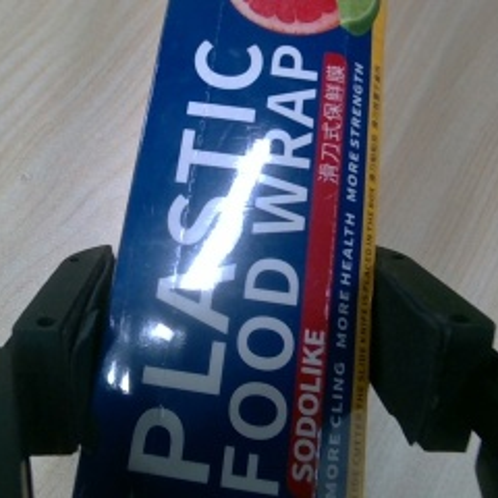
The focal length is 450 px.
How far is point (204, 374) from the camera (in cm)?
7.7
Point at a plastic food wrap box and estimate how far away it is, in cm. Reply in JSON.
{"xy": [247, 239], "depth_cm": 8.2}
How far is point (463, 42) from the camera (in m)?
0.165
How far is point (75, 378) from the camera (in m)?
0.071
